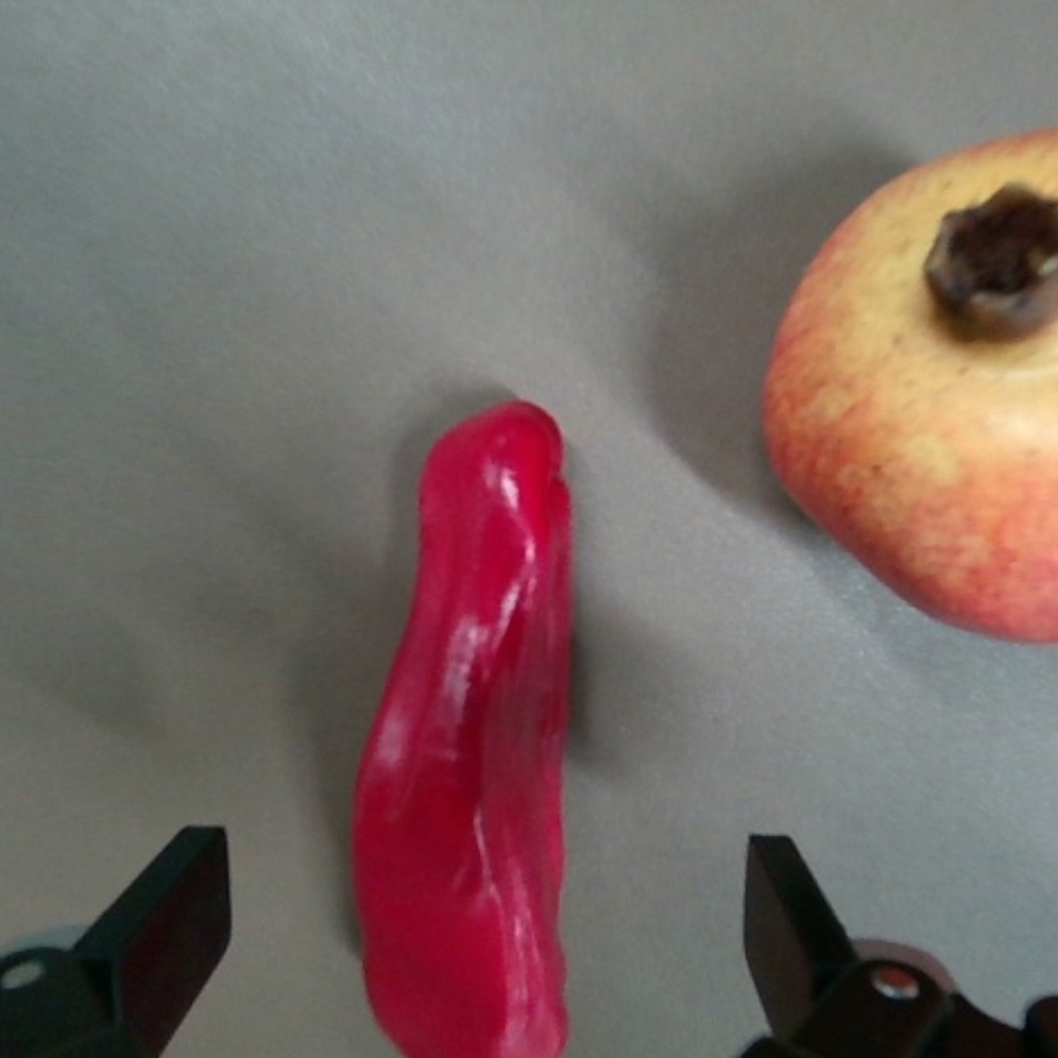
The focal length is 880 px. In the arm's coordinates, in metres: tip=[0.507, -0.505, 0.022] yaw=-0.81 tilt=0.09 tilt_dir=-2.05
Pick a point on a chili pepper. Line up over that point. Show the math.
Chili pepper: at (458, 782)
Where the gripper would land: (489, 877)
Gap right in the picture ≈ -0.005 m
Gap up in the picture ≈ 0.020 m
Picture right, in the arm's axes = (cos(yaw), sin(yaw)) = (cos(-0.81), sin(-0.81)) = (0.689, -0.724)
Picture up, in the arm's axes = (-sin(yaw), cos(yaw)) = (0.724, 0.689)
Move = gap right × picture right + gap up × picture up = -0.005 × (0.689, -0.724) + 0.020 × (0.724, 0.689) = (0.011, 0.017) m
Goal = tip + move = (0.507, -0.505) + (0.011, 0.017) = (0.518, -0.488) m
Distance to move = √(0.011² + 0.017²) = 0.02025 m
Lined up to begin with (within 0.02 m)? 0.02025 ≥ 0.02, so no
